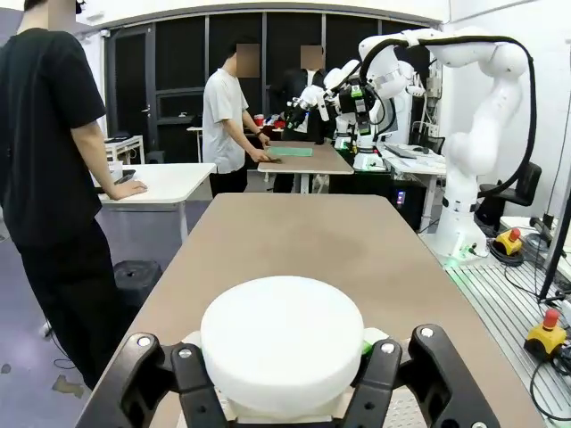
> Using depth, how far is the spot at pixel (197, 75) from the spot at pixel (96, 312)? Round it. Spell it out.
Fourteen feet.
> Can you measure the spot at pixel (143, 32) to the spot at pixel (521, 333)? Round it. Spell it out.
Seventeen feet.
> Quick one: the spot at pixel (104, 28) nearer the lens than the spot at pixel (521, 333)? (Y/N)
N.
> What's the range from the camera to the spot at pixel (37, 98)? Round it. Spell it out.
Two feet.
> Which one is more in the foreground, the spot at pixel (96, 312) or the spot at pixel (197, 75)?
The spot at pixel (96, 312).
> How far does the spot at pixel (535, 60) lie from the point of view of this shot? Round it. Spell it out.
Seven feet.
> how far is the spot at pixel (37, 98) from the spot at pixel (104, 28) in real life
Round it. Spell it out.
Fourteen feet.
